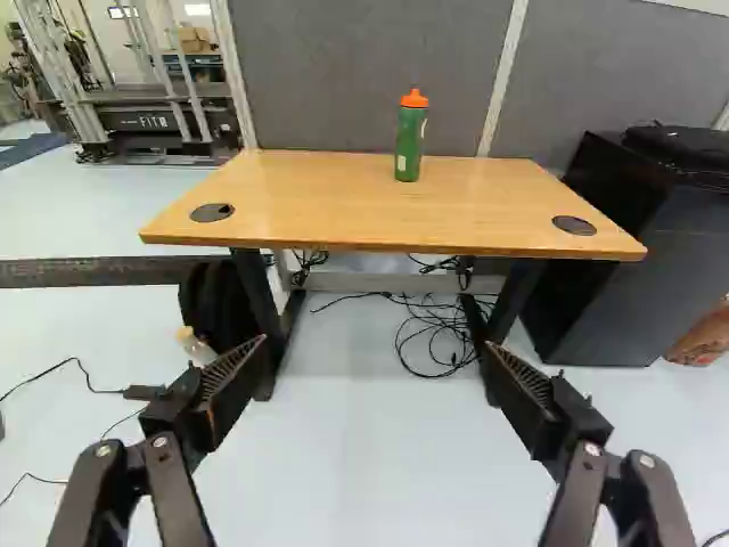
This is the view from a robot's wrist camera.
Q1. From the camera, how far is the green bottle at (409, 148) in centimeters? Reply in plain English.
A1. I'd say 71.4 centimeters.

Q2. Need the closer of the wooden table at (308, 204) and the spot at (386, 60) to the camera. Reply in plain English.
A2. It's the wooden table at (308, 204).

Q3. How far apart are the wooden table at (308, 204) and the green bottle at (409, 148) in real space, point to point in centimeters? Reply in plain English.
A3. ~30.7 centimeters

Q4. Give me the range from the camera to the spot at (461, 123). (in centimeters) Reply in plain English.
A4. Maybe 93.0 centimeters.

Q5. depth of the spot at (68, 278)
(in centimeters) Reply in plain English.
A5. The camera is 140.3 centimeters from the spot at (68, 278).

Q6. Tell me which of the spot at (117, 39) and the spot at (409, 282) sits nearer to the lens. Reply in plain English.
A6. That's the spot at (409, 282).

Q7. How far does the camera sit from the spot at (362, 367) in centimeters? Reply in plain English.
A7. Somewhere near 103.0 centimeters.

